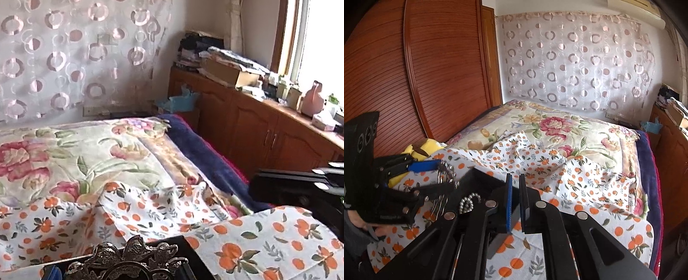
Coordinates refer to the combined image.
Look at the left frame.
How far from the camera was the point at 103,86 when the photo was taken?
1.992 meters

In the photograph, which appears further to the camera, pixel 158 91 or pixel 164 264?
pixel 158 91

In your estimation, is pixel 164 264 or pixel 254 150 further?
pixel 254 150

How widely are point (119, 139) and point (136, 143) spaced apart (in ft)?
0.262

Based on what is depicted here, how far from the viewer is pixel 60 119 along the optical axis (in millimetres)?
1924

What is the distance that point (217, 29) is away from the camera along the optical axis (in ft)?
7.171

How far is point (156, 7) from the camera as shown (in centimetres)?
194.5

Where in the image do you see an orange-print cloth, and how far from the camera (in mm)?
(280,268), 283 mm

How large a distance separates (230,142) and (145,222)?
50.75 inches

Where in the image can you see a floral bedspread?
(35,166)

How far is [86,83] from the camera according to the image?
6.313 ft

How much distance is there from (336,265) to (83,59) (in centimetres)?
194.4

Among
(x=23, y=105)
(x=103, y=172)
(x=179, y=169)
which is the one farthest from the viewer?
(x=23, y=105)

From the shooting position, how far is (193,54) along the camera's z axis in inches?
82.91

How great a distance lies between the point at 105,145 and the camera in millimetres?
1089

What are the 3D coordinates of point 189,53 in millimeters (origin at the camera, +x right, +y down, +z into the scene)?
(167, -743, 2134)

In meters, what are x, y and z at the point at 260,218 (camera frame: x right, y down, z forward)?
(0.137, 0.110, 0.368)

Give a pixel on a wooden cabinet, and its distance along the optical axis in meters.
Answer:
[255, 128], 1.578 meters

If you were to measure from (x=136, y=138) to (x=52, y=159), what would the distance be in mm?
415

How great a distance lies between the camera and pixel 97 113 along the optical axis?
2067 millimetres
